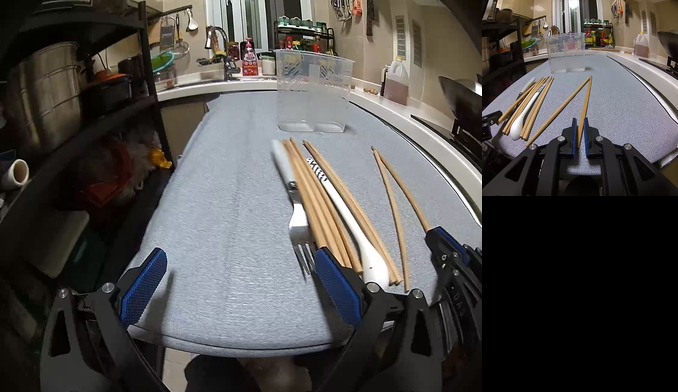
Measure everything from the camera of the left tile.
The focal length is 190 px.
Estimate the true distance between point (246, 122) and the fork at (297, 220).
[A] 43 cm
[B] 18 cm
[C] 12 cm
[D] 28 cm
[D] 28 cm
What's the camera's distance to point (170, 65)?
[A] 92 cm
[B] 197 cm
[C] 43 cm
[A] 92 cm
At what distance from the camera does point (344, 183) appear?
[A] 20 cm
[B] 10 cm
[A] 20 cm
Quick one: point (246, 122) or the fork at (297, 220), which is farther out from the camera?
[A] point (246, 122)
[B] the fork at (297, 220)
[A] point (246, 122)
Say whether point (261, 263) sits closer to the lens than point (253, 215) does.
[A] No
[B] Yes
[B] Yes
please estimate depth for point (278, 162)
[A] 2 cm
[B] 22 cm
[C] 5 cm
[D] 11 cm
[B] 22 cm
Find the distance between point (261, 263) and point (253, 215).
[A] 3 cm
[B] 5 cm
[B] 5 cm
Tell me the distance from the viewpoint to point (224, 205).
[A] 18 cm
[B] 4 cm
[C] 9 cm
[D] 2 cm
[A] 18 cm
